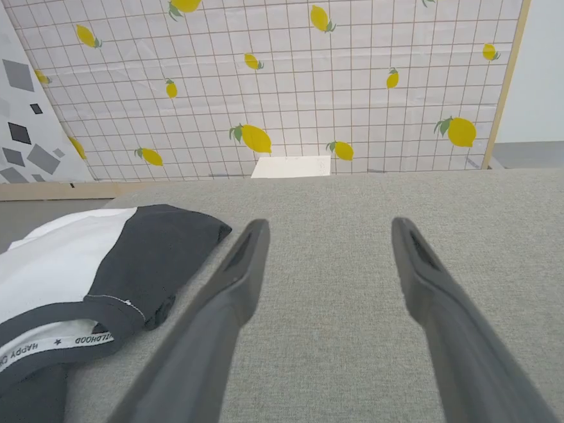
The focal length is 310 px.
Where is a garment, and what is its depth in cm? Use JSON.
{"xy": [101, 264], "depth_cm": 24.3}
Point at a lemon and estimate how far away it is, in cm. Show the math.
Position in the image: (257, 141)
Endpoints: (235, 127), (271, 148)
Apparent span = sqrt((271 - 235)^2 + (148 - 127)^2) = 42 px
Real span: about 11.9 cm
Distance from the camera = focal length * real span / apparent span = 310 * 11.9 / 42 = 87.8 cm
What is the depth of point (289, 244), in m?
0.311
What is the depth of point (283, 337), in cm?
23.0
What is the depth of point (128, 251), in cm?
26.0
